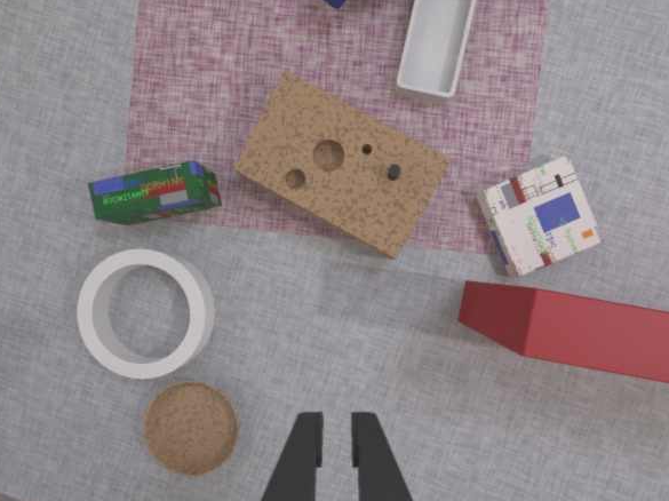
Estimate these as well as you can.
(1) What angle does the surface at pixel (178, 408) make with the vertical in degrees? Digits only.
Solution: 90
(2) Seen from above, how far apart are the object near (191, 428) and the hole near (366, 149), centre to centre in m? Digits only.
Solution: 0.248
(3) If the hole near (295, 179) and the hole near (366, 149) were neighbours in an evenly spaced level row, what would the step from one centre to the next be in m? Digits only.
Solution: 0.054
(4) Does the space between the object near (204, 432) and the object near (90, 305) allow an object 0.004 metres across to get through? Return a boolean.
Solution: True
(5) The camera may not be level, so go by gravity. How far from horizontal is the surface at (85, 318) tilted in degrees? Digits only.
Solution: 0
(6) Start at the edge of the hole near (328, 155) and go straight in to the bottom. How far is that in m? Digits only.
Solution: 0.011
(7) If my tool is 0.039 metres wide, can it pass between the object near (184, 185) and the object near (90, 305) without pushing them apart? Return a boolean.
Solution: False
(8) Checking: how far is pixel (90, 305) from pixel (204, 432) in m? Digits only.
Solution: 0.132
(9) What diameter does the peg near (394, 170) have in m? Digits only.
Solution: 0.008
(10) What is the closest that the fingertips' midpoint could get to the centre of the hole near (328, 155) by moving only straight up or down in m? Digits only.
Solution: 0.127
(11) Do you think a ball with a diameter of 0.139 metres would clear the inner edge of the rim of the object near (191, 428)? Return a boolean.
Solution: False
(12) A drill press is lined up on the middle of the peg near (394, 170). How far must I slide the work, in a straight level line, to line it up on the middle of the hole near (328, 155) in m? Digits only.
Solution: 0.047
